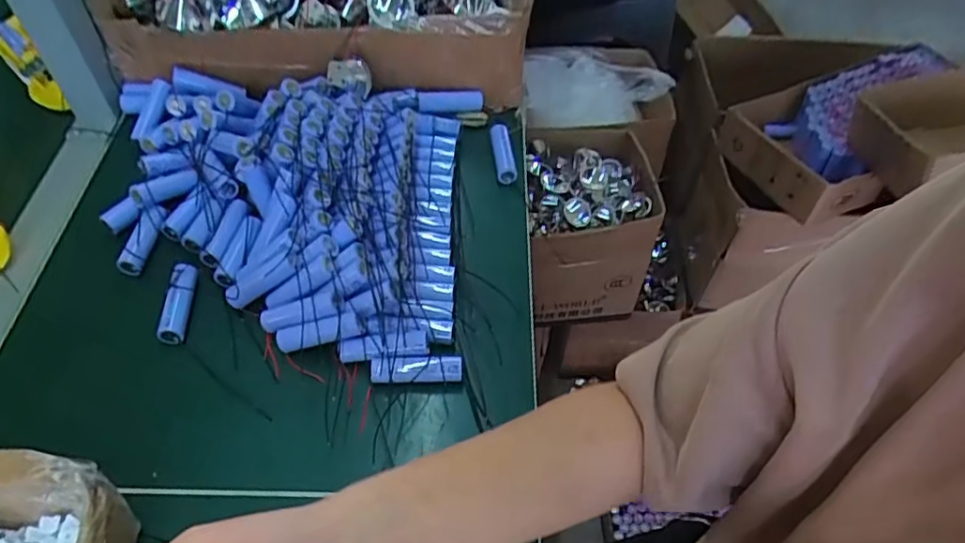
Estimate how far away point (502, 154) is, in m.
0.58
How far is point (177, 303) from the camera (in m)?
0.47
